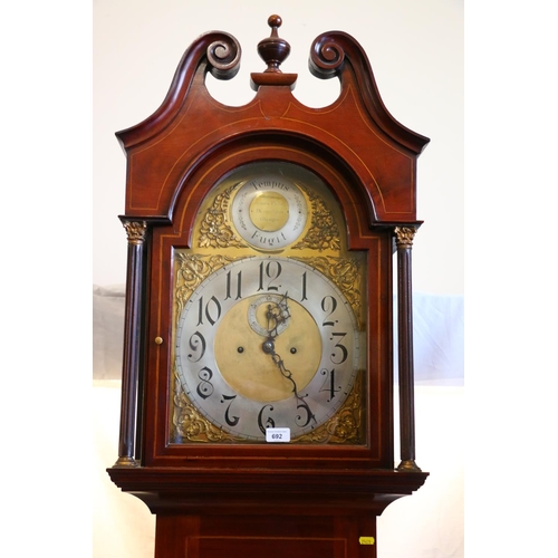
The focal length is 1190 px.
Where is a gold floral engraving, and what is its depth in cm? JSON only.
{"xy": [194, 422], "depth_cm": 184.3}
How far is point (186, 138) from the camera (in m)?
1.86
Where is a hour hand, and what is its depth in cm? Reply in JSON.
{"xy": [269, 315], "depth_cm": 187.2}
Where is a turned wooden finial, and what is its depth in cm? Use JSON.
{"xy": [273, 46], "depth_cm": 188.9}
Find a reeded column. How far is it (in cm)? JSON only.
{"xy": [132, 343], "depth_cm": 181.6}
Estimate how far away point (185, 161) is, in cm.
185.6
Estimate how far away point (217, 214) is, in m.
1.89
